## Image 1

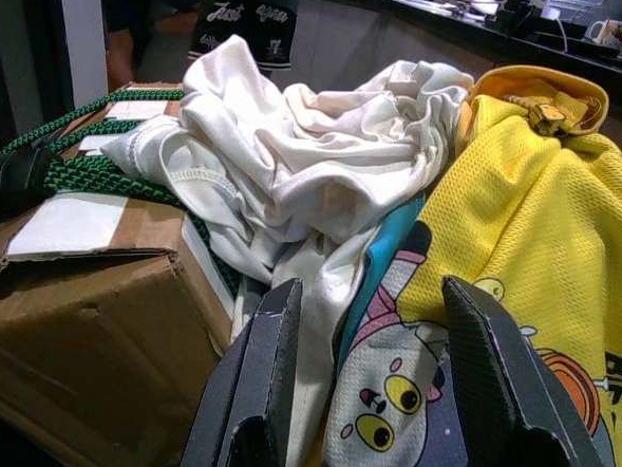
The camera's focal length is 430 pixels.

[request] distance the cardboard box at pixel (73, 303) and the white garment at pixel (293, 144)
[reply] about 4.3 in
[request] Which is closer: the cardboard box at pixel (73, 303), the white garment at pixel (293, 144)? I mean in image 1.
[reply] the cardboard box
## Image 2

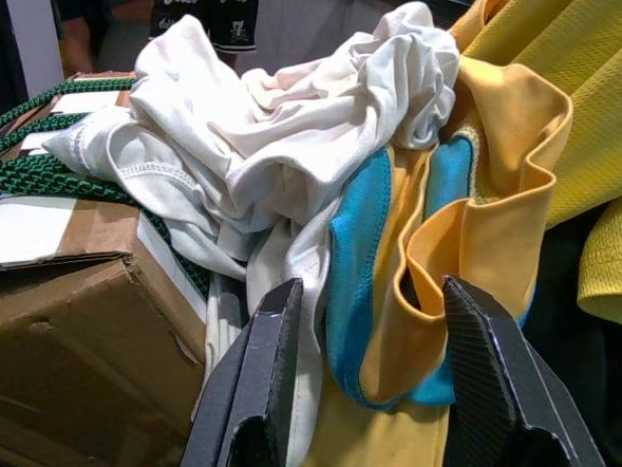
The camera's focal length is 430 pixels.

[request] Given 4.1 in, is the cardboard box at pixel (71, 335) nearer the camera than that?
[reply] nope
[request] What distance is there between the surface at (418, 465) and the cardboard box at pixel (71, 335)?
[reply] about 5.3 in
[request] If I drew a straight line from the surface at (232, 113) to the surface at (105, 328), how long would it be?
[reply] about 4.3 in
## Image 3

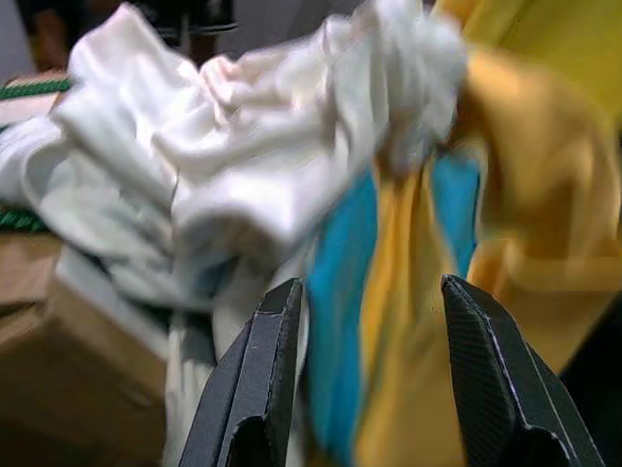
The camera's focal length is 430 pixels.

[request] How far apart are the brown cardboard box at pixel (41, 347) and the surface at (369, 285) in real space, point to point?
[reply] about 3.9 in
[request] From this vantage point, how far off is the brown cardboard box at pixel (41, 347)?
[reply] about 5.0 in
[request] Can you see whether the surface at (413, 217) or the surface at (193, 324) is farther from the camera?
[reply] the surface at (193, 324)
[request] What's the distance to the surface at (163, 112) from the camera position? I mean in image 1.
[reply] about 10.6 in
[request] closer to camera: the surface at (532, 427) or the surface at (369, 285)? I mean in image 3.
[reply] the surface at (532, 427)
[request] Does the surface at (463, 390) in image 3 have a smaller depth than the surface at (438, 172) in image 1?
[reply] yep
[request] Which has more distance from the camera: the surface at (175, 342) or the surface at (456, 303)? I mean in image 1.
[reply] the surface at (175, 342)
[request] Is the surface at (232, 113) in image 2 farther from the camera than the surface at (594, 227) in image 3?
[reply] yep
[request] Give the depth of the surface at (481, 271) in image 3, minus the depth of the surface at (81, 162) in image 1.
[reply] -2.2 in
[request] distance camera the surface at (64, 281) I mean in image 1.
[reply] about 6.3 in
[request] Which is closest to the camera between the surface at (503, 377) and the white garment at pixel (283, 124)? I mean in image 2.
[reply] the surface at (503, 377)
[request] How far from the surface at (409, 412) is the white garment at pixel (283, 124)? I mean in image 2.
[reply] about 4.8 in
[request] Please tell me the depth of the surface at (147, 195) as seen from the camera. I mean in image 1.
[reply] about 7.4 in
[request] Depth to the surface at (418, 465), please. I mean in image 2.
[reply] about 6.2 in
